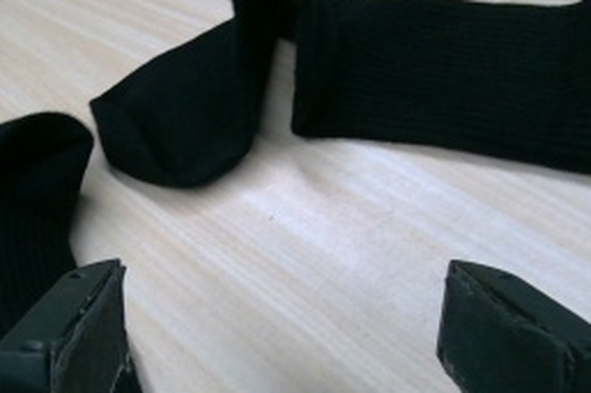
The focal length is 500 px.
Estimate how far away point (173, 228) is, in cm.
19.3
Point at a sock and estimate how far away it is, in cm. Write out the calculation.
Position in the image: (175, 118)
Opposite edges: (121, 169), (275, 41)
Size in pixels = √((275 − 121)² + (169 − 41)²) = 200 px
Actual size ≈ 8.1 cm
Depth = focal length × actual size / size in pixels = 500 × 8.1 / 200 = 20.2 cm
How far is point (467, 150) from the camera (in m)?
0.177
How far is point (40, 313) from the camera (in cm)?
7.7
